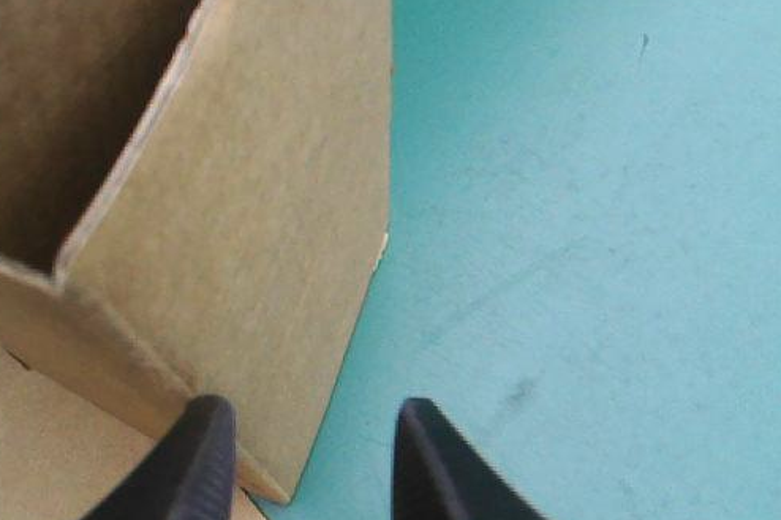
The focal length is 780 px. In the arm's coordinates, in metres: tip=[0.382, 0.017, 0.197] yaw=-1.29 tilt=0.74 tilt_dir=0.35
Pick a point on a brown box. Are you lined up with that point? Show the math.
Brown box: pixel (176, 256)
Going straight down, the gripper lands at: (330, 505)
Error right in the image ≈ -0.017 m
Error up in the image ≈ 0.021 m
Image right, in the arm's axes = (cos(yaw), sin(yaw)) = (cos(-1.29), sin(-1.29)) = (0.277, -0.961)
Image up, in the arm's axes = (-sin(yaw), cos(yaw)) = (0.961, 0.277)
Move = error right × image right + error up × image up = -0.017 × (0.277, -0.961) + 0.021 × (0.961, 0.277) = (0.015, 0.022) m
Target = tip + move = (0.382, 0.017) + (0.015, 0.022) = (0.397, 0.039) m
Distance to move = √(0.015² + 0.022²) = 0.027 m
Lined up (within 0.02 m)? 0.027 ≥ 0.02, so no
